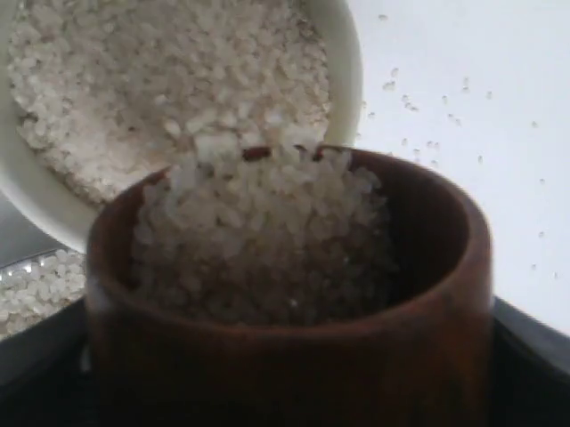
What's the depth to the wooden cup located at (294, 357) in cm? Use a full sentence.
The camera depth at the wooden cup located at (294, 357) is 5.8 cm.
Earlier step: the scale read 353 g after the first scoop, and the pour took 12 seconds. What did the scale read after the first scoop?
The scale read 353 g after the first scoop.
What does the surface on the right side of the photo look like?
It is a plain white surface with a few loose grains scattered on it.
How far into the scene is the spot at pixel (194, 119), counting from the camera in cm? Use a full sentence.
The distance between the camera and the spot at pixel (194, 119) comes out to 15.2 cm.
How far are the wooden cup located at (294, 357) and the spot at pixel (408, 118) from each other in cm? Use a full sentence.
Measured in 3D, the distance from the wooden cup located at (294, 357) to the spot at pixel (408, 118) is 20.0 cm.
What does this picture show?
A reddish-brown cup holding pale grains is in the foreground, with a light-coloured bowl of similar grains behind it and loose grains scattered nearby.
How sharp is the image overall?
Somewhat blurry and grainy
